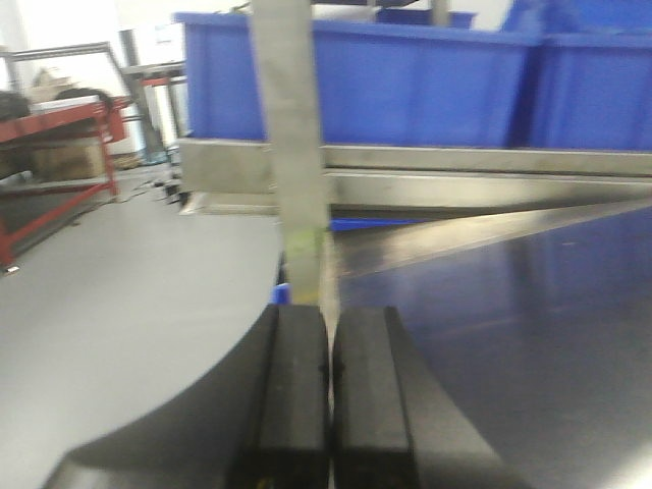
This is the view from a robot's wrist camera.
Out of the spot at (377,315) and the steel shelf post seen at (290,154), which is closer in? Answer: spot at (377,315)
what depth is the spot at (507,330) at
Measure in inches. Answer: 15.8
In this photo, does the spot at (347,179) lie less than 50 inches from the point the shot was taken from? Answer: yep
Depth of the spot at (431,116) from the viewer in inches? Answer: 26.1
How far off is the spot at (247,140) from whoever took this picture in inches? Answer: 24.8
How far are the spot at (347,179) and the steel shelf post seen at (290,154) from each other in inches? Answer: 3.1
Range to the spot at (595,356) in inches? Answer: 14.4
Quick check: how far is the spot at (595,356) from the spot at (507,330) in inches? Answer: 2.4
